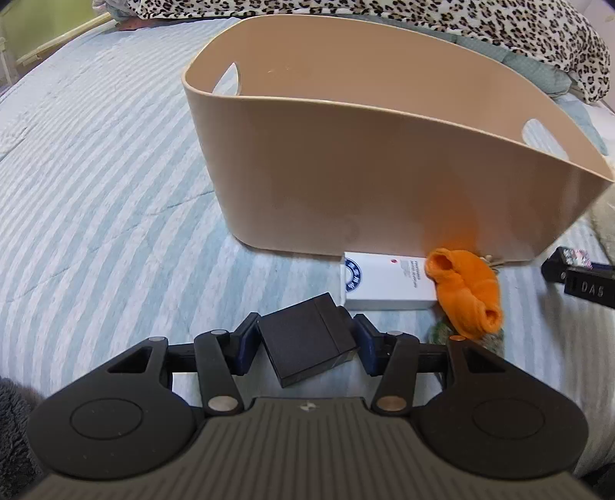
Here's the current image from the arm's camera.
Need depth of the spot at pixel (541, 217) from the camera. I need it in cm. Roughly is fine.
Answer:
Approx. 14 cm.
Looking at this photo, what's the depth of the white box at pixel (384, 284), in cm? Roughly is fine.
Answer:
Approx. 17 cm.
what is distance of the tilted black box at pixel (307, 342) to the camera
I need it in cm. Roughly is fine.
Answer:
Approx. 12 cm.
Okay, the beige basket at pixel (384, 184) versus the spot at pixel (228, 430): which one's closer to the camera?
Answer:
The spot at pixel (228, 430).
Which lies at the greater depth: the orange sock at pixel (466, 292) or the spot at pixel (333, 77)?
Answer:
The spot at pixel (333, 77).
What distance is the spot at pixel (265, 95) from the camera at, in cm? Roughly is fine.
Answer:
Approx. 26 cm.
